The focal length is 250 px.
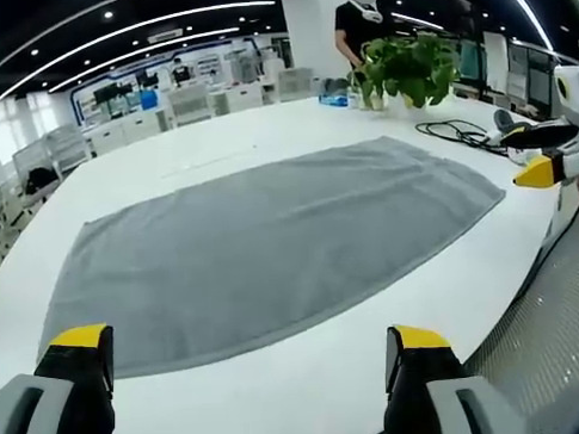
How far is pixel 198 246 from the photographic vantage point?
301 millimetres

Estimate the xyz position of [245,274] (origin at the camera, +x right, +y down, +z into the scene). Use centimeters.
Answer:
(-4.6, 6.1, 25.7)

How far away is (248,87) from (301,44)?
1724 millimetres

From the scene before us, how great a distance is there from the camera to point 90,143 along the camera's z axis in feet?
7.005

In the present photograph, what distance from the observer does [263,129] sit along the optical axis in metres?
0.752

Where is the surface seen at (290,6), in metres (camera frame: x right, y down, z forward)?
(0.138, -3.536, 3.168)

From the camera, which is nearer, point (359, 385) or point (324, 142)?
point (359, 385)

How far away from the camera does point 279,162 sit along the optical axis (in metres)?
0.498

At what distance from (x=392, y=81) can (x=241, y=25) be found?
6141mm

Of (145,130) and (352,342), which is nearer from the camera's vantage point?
(352,342)

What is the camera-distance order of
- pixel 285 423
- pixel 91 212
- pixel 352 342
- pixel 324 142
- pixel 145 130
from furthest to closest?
pixel 145 130, pixel 324 142, pixel 91 212, pixel 352 342, pixel 285 423

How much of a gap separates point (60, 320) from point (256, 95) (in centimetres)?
299.4

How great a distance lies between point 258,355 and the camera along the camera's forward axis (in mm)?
180

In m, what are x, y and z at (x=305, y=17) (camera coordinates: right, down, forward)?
(0.348, -3.175, 3.106)

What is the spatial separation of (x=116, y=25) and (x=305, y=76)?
162.04 inches

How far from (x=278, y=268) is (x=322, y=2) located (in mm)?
4068

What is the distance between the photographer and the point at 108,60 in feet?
13.568

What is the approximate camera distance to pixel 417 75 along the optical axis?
1.993ft

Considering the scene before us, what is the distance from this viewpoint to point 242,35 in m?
5.038

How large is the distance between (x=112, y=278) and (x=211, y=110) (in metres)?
2.800

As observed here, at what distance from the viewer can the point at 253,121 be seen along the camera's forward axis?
34.65 inches

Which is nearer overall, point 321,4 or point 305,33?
point 321,4

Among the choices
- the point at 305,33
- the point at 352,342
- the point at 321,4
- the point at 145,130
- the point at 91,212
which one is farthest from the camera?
the point at 305,33
